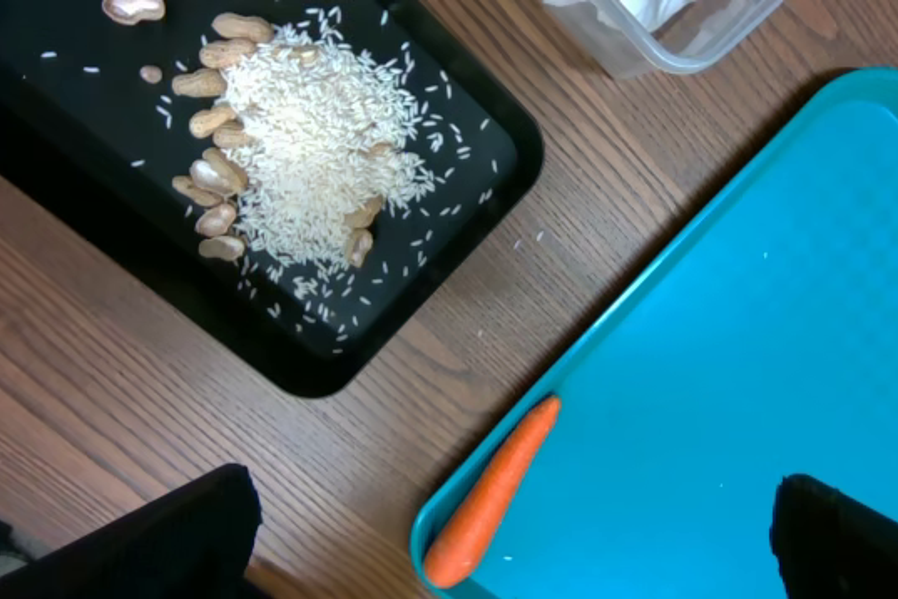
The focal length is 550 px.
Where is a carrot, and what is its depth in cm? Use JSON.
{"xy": [489, 492], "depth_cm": 32.3}
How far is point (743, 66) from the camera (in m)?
0.298
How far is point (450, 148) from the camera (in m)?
0.293
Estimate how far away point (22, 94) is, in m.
0.272
